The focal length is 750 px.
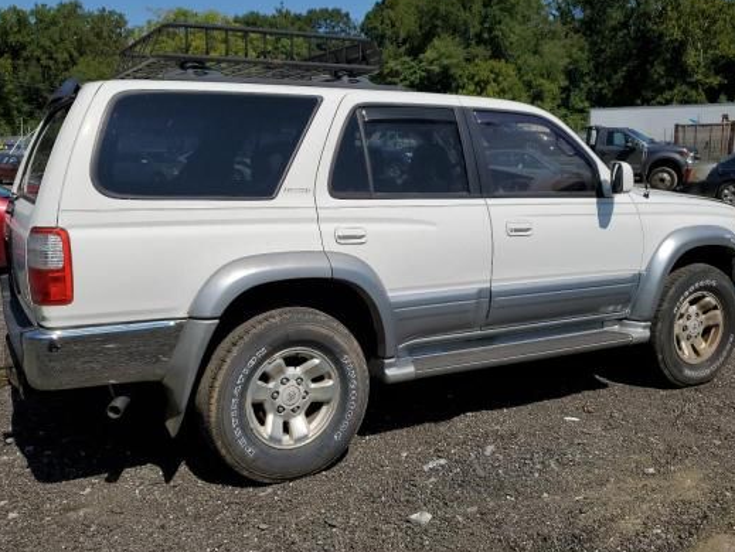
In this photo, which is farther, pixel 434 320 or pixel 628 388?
pixel 628 388

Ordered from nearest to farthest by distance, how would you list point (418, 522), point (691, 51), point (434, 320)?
point (418, 522)
point (434, 320)
point (691, 51)

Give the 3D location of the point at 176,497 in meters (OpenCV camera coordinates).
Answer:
(-0.89, 1.03, 3.46)

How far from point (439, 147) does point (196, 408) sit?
1.87 meters

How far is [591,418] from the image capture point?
14.6 feet

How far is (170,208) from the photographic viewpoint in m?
3.22

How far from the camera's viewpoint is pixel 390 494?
11.5ft

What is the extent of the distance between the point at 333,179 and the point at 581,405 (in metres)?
2.23

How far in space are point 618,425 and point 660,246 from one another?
1152 mm

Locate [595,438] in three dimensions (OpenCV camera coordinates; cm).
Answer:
(127, 90, 416)

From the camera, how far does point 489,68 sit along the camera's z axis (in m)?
55.0

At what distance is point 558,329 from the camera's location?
4435mm

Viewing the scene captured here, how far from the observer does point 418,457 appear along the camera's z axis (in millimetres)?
3897

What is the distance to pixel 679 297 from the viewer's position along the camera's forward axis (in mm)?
4767

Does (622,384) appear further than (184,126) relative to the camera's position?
Yes

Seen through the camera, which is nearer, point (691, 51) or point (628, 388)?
point (628, 388)

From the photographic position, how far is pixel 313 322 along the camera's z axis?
352cm

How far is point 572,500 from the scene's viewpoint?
3455 millimetres

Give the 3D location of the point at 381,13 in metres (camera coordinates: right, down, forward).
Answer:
(1.29, -23.97, 68.09)

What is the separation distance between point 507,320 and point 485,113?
1.18 metres

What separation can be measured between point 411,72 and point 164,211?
56.2 metres

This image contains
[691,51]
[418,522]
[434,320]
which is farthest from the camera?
[691,51]

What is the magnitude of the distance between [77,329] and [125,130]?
0.88 meters
